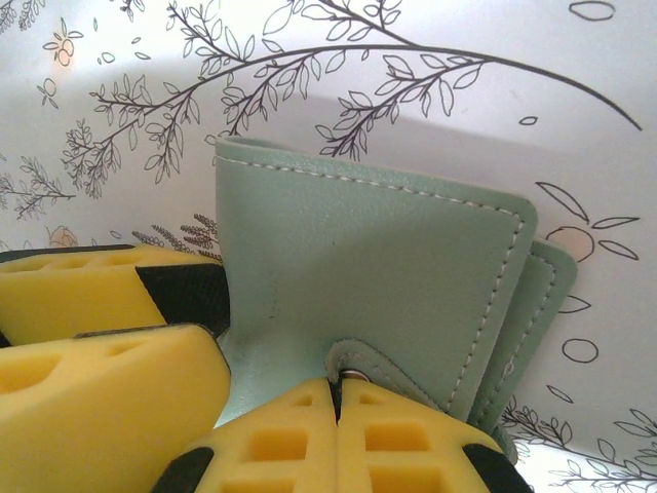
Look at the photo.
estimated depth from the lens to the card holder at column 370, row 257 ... 89 millimeters
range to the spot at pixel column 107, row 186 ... 132 millimeters
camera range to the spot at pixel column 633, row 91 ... 69 millimeters
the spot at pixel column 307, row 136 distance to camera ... 97 millimeters
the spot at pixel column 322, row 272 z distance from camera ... 94 millimeters
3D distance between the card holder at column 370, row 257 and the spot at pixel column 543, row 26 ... 55 millimeters
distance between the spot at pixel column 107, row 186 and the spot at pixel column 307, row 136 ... 77 millimeters
